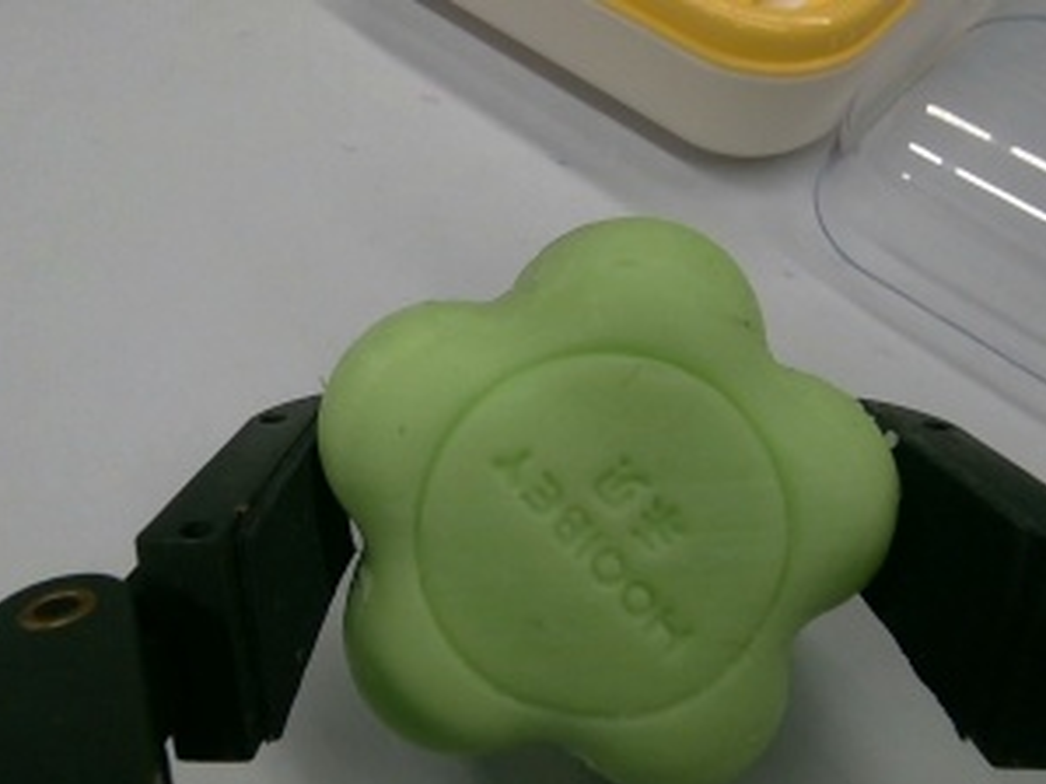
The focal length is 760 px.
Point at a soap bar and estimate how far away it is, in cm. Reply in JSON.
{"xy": [617, 491], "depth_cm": 7.0}
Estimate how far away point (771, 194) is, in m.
0.157
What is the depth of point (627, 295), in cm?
6.8
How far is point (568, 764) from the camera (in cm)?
11.2
